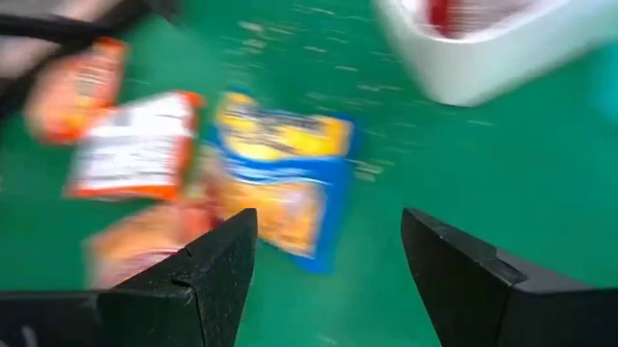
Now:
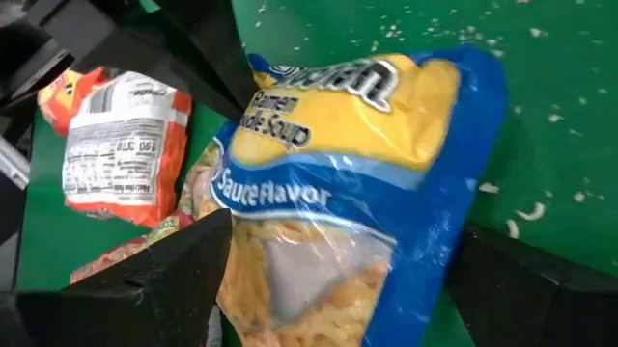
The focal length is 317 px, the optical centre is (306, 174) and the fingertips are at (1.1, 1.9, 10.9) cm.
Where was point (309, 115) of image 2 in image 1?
[292, 140]
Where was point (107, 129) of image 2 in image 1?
[128, 138]
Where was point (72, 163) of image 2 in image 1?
[89, 160]
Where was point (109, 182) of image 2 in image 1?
[134, 172]
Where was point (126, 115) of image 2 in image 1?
[150, 129]
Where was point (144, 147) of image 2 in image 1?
[164, 150]
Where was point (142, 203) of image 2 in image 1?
[167, 184]
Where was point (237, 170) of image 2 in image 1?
[252, 162]
